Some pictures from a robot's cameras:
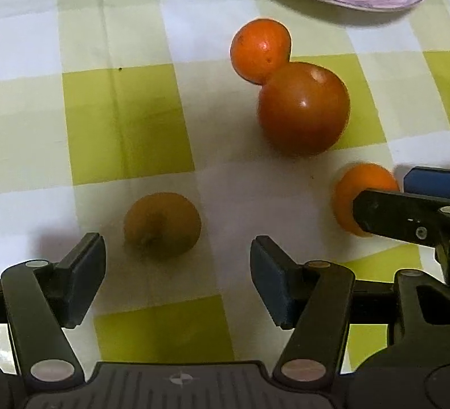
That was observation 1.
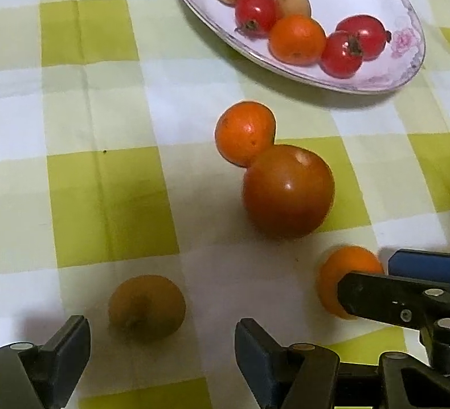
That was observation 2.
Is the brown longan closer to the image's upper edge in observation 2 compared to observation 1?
no
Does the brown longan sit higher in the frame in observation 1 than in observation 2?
yes
